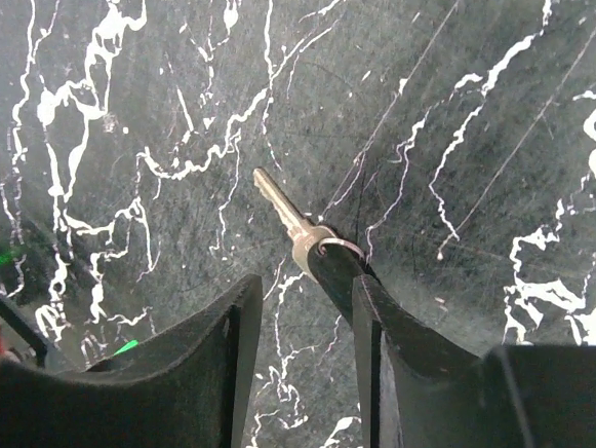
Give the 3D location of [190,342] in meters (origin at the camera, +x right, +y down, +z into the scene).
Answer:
(-0.021, 0.023, 0.088)

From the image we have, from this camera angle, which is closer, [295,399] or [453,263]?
[453,263]

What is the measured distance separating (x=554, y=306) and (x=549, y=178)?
0.141 ft

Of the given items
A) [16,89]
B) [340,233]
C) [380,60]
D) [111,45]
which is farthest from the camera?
[16,89]

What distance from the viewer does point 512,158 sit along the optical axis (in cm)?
12.9

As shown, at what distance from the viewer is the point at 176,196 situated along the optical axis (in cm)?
21.2

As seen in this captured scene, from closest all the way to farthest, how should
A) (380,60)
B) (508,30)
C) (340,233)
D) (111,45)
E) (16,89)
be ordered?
(508,30) < (380,60) < (340,233) < (111,45) < (16,89)

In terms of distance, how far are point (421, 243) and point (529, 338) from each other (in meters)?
0.049

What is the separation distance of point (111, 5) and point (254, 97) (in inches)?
3.06

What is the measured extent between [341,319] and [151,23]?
0.468 feet

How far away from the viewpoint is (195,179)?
0.201 metres

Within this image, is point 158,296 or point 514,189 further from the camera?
point 158,296

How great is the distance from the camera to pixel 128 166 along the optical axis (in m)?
0.222

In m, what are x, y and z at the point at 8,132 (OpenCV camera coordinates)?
(-0.165, -0.053, 0.266)

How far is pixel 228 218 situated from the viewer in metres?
0.199

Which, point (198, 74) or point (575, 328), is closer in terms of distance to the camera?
point (575, 328)

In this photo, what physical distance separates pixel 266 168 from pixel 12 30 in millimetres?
157

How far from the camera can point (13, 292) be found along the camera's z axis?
0.344m

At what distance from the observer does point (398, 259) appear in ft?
0.531

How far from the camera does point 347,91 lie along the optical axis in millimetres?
149

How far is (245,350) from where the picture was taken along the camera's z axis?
0.120 m

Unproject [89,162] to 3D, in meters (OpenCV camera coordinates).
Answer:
(-0.107, -0.031, 0.237)

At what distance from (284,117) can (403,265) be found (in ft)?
0.230
